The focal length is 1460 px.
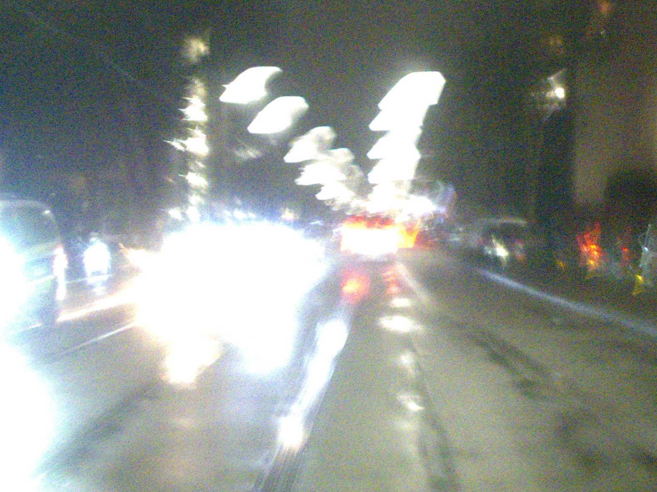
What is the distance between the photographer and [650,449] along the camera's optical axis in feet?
32.0

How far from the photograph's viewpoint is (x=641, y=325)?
20.2 metres

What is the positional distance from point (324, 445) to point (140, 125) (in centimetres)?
5514

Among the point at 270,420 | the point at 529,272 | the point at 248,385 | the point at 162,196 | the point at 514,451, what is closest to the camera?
the point at 514,451

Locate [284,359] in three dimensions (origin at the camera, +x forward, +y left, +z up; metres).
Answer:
(15.86, 0.48, -1.22)

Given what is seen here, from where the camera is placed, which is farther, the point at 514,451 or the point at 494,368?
the point at 494,368

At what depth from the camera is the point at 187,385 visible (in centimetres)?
1310

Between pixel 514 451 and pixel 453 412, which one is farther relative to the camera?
pixel 453 412

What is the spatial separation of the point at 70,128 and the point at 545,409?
40.4m

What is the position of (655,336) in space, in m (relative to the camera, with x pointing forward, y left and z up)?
(18.70, -4.19, -1.16)

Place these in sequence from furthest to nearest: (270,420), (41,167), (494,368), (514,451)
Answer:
(41,167)
(494,368)
(270,420)
(514,451)

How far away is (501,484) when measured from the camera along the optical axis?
8.35 metres

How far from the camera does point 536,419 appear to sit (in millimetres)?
11083

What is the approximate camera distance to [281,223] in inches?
2494

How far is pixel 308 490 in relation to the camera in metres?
8.01

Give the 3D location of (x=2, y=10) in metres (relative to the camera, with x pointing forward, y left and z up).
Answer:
(31.57, 7.00, 5.04)

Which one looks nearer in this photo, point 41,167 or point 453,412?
point 453,412

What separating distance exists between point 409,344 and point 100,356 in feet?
12.2

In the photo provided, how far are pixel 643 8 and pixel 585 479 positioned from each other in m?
69.1

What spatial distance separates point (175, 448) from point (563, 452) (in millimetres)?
2505

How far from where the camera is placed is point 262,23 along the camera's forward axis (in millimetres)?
60411

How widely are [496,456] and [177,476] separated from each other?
7.18 feet

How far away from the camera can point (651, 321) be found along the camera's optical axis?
2043 cm
